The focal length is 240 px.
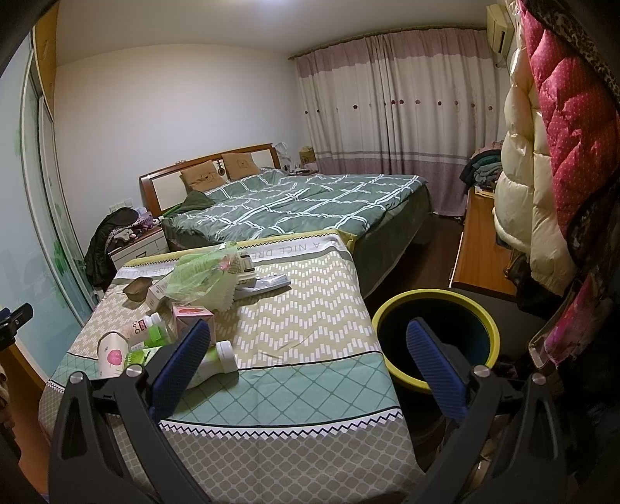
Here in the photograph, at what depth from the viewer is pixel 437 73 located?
76.07 inches

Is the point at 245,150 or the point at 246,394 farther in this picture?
the point at 245,150

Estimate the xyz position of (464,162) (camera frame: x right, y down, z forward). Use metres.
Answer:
(1.887, -1.100, 2.246)

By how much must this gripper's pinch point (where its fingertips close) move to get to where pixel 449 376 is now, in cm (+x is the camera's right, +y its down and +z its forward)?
(5.2, 0.9, -6.1)

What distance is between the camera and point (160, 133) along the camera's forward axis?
6.626ft

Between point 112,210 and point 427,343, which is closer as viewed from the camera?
point 427,343

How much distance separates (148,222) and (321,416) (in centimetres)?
240.1

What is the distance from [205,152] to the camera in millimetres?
2502

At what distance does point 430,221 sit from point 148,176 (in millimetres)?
3273

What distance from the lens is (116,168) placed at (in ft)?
5.729

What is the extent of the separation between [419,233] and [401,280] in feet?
2.950

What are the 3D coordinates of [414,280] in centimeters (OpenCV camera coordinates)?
(81.1, 20.3, 167.6)

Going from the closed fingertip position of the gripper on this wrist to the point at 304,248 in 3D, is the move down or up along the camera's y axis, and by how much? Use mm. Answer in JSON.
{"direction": "up", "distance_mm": 49}

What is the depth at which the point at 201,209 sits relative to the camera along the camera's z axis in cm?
196.4

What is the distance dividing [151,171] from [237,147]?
3.899 ft

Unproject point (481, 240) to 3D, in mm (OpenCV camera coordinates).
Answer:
(774, -62, 850)

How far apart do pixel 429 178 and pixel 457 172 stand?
1.272ft

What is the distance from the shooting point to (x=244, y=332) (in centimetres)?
34.0

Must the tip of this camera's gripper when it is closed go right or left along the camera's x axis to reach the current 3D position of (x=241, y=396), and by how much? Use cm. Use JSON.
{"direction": "left", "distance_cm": 7.8}

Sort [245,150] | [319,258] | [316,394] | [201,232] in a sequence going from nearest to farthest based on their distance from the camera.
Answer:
[316,394] → [319,258] → [201,232] → [245,150]

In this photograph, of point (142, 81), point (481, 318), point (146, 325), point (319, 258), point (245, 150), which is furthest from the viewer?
point (245, 150)

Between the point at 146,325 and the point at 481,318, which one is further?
the point at 481,318

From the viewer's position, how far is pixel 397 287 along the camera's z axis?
5.378ft

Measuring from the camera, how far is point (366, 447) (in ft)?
0.546

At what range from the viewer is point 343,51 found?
2467 mm

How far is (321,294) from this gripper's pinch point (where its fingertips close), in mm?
280

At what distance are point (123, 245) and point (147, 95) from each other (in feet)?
5.548
